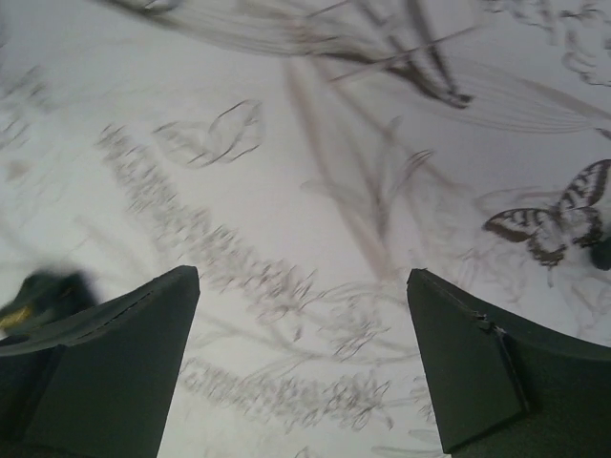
Operator: The spot at pixel (377, 256) is how far from the camera, in centimetres?
Robot: 24.8 centimeters
Operator: Is the spot at pixel (69, 304) at a shallower depth than the spot at pixel (122, 398)?
Robot: no
Operator: Which one is more in the foreground, the spot at pixel (115, 241) or the spot at pixel (137, 439)?
Robot: the spot at pixel (137, 439)
